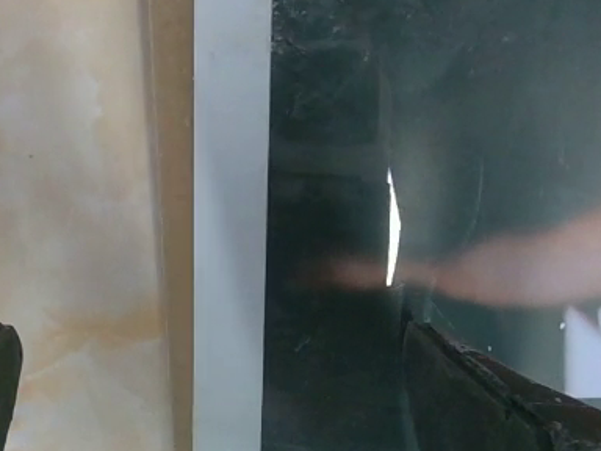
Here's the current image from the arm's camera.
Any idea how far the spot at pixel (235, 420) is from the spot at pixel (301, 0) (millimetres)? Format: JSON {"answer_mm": 96}
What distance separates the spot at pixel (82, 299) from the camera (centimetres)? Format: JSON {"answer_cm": 15.9}
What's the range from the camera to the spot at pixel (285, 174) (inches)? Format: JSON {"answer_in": 5.9}
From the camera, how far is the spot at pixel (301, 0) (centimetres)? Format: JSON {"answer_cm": 14.6}
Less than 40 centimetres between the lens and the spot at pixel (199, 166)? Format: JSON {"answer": true}
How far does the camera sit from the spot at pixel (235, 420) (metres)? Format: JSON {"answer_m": 0.160}
